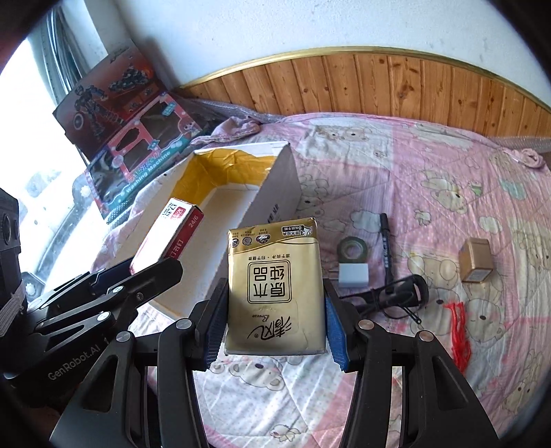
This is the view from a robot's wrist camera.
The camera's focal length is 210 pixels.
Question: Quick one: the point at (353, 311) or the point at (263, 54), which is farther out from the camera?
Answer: the point at (263, 54)

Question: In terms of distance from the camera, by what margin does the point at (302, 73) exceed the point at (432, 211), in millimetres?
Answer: ~197 mm

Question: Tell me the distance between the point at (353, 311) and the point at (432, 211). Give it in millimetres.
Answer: ~337 mm

